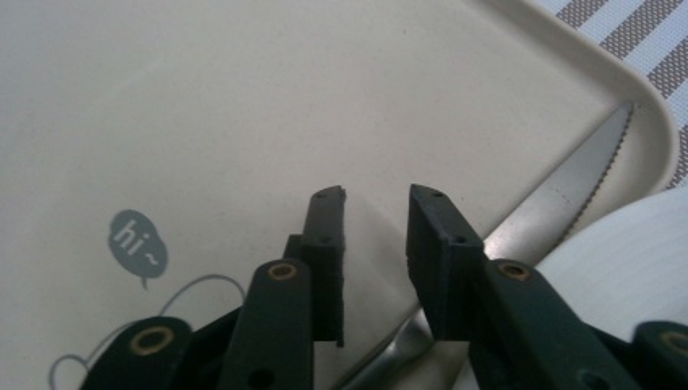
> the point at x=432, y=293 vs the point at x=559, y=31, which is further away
point at x=559, y=31
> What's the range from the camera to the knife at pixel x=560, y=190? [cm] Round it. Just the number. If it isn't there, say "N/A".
13
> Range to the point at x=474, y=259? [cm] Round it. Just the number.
7
